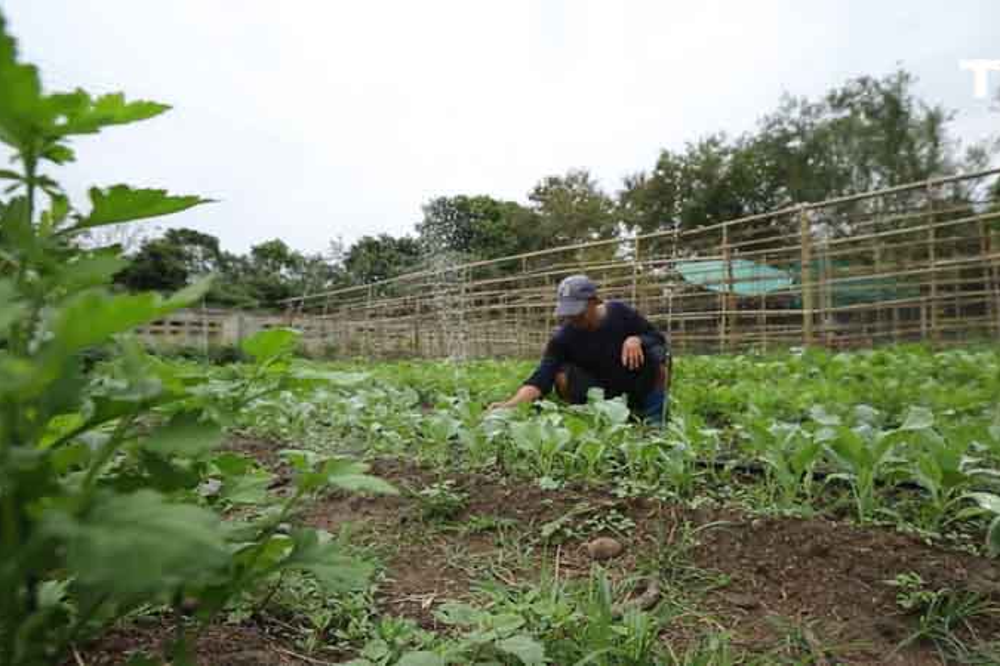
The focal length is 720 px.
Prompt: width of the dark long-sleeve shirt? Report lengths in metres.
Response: approximately 0.62 m

